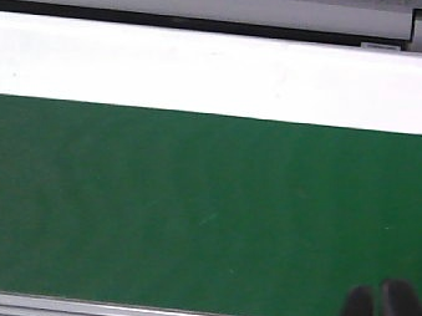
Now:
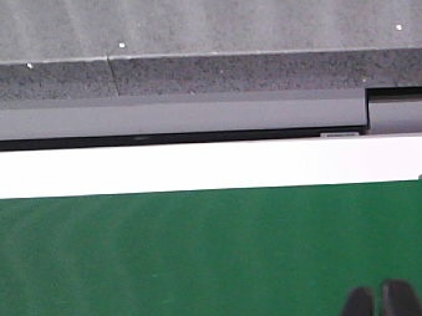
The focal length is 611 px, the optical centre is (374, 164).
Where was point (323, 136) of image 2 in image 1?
[363, 46]
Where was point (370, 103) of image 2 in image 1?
[416, 21]
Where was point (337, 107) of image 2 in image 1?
[383, 19]
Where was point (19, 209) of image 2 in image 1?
[64, 110]
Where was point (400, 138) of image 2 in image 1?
out of view
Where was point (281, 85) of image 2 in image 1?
out of view
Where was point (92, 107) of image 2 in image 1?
out of view
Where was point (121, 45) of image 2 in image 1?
out of view
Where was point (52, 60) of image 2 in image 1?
out of view
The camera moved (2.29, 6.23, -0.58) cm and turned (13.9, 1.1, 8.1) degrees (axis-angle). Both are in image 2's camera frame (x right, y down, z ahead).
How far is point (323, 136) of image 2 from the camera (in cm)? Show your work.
Match in image 1: (363, 46)
Lens distortion: small
Corrected for the turn = (363, 46) rotated by (-13.9, -1.1, -8.1) degrees = (346, 199)
Disparity in y = 199 - 136 = 63 px
Pixels from centre = 199 - 164 = 35 px
Depth = (focal length · move down - pixels from centre · move ahead) / disparity = (611 · 6.23 - 35 · (-0.58)) / 63 = (3806.53 - (-20.3)) / 63 = 3826.83 / 63 = 60.7 cm
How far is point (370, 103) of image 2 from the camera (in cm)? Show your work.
Match in image 1: (416, 21)
Lens distortion: small
Corrected for the turn = (416, 21) rotated by (-13.9, -1.1, -8.1) degrees = (394, 168)
Disparity in y = 168 - 103 = 65 px
Pixels from centre = 168 - 164 = 4 px
Depth = (focal length · move down - pixels from centre · move ahead) / disparity = (611 · 6.23 - 4 · (-0.58)) / 65 = (3806.53 - (-2.32)) / 65 = 3808.85 / 65 = 58.6 cm
